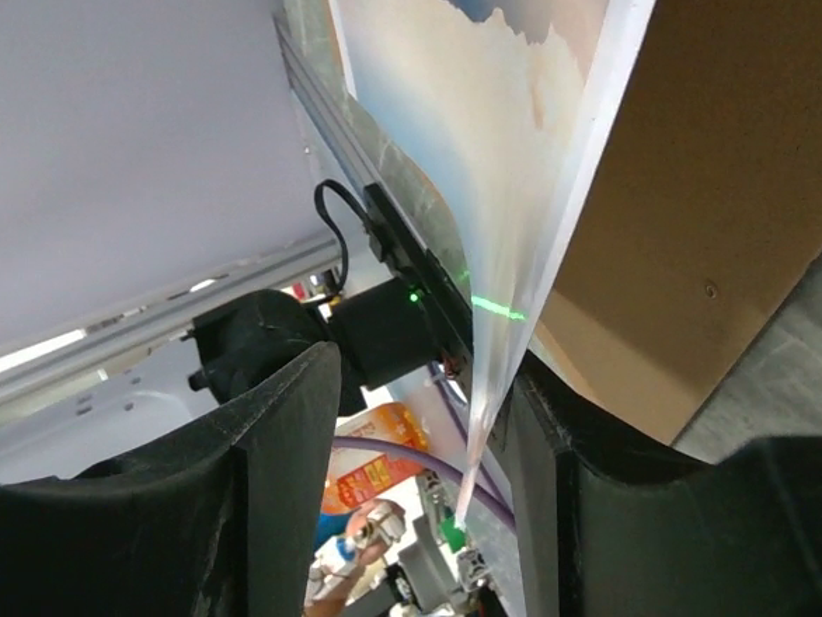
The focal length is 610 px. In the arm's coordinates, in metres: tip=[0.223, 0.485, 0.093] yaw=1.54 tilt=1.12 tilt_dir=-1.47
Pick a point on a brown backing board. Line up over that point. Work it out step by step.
Brown backing board: pixel (815, 41)
Going straight down, the gripper lands at: (656, 252)
Error right in the picture ≈ 0.009 m
Error up in the picture ≈ 0.072 m
Picture right, in the arm's axes = (cos(yaw), sin(yaw)) = (cos(1.54), sin(1.54)) = (0.031, 1.000)
Picture up, in the arm's axes = (-sin(yaw), cos(yaw)) = (-1.000, 0.031)
Move = error right · picture right + error up · picture up = 0.009 · (0.031, 1.000) + 0.072 · (-1.000, 0.031) = (-0.072, 0.011) m
Goal = tip + move = (0.223, 0.485) + (-0.072, 0.011) = (0.151, 0.496) m
Length of the move = √((-0.072)² + 0.011²) = 0.073 m
Lined up before the move (within 0.02 m)? 0.073 ≥ 0.02, so no
